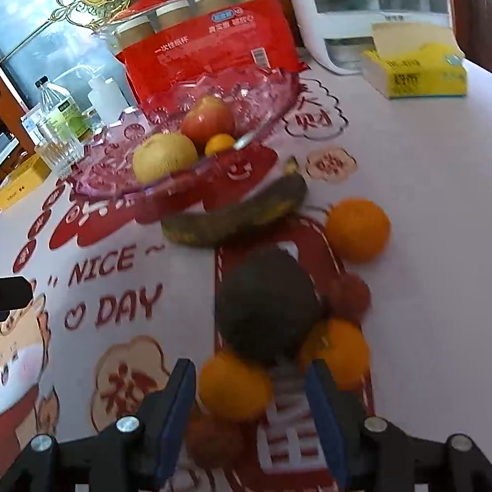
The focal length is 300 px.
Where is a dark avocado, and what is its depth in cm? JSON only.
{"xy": [267, 306], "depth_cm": 14.8}
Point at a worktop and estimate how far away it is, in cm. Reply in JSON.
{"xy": [472, 294], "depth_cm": 16.4}
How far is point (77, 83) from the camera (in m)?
0.46
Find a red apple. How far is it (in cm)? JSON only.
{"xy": [208, 119], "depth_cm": 28.7}
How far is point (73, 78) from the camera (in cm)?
44.4
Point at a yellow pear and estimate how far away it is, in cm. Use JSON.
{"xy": [164, 157], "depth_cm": 25.5}
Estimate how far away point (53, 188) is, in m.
0.46
